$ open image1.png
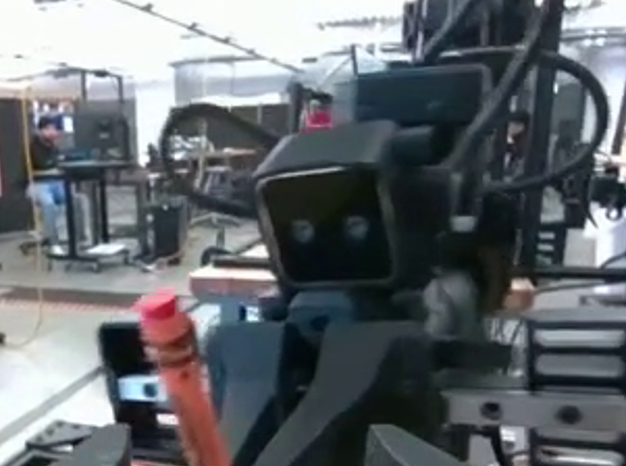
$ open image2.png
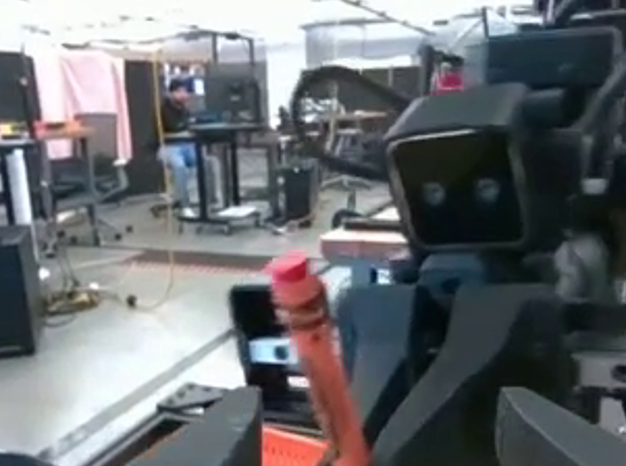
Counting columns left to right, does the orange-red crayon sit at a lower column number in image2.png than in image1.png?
No.
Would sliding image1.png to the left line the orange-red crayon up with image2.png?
No.
